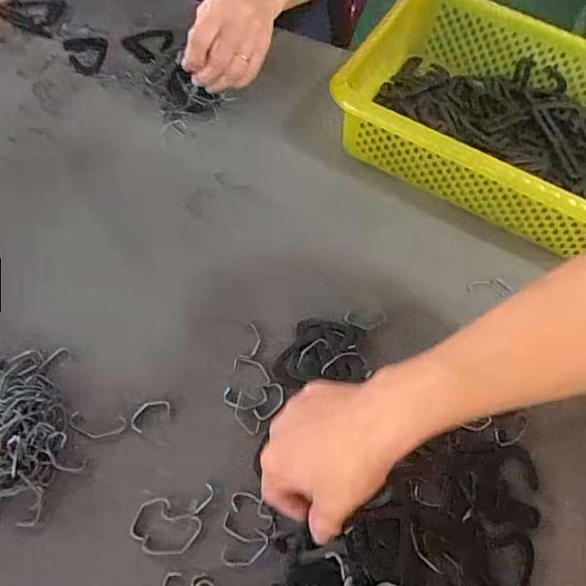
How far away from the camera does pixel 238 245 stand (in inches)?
19.69

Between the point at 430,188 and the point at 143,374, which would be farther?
the point at 430,188

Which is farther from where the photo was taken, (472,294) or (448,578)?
(472,294)

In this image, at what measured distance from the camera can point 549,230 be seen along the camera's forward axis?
0.503 metres

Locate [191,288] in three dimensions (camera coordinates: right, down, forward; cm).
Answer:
(-9.4, -0.4, 47.1)

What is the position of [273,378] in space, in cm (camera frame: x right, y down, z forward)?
(-1.7, 7.2, 43.3)

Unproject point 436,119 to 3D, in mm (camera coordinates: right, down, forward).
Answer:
(163, -197, 580)

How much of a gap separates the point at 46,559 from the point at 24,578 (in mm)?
17

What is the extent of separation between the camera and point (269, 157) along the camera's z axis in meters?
0.546

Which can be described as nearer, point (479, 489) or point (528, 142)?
point (479, 489)

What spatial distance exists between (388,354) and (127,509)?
0.244 m

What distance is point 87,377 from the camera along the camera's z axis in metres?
0.415

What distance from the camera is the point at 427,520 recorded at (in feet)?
1.276

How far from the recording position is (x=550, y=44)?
0.586 meters

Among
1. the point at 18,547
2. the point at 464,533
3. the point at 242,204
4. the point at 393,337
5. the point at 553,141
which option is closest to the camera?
the point at 18,547

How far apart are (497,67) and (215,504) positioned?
1.928ft

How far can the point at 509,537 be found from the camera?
15.45 inches

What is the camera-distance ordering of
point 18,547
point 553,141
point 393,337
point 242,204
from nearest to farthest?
point 18,547
point 393,337
point 242,204
point 553,141

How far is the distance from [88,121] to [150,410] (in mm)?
329

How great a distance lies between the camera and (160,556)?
14.20 inches

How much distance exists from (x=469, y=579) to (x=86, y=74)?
62.1 centimetres

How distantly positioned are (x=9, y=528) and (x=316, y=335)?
270 mm

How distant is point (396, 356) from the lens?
17.88 inches
